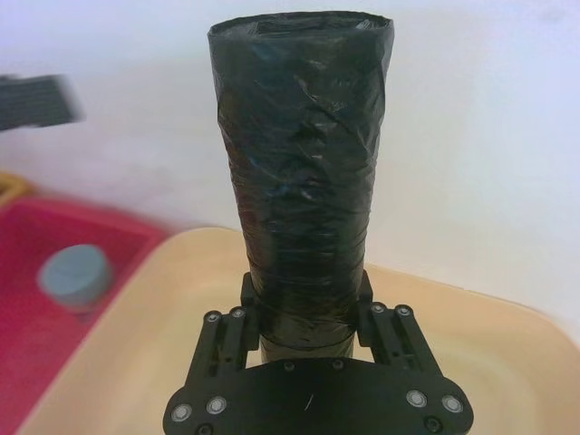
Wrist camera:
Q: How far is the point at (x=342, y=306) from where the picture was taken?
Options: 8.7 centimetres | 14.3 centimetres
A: 14.3 centimetres
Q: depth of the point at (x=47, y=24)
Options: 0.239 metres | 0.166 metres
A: 0.239 metres
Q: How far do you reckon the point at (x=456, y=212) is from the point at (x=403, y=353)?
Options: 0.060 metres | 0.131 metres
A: 0.131 metres
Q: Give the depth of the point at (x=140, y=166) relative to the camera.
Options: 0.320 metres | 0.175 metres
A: 0.320 metres
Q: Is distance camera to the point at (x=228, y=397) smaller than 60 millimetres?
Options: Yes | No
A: No
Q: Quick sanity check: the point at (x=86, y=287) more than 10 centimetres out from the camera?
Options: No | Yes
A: Yes
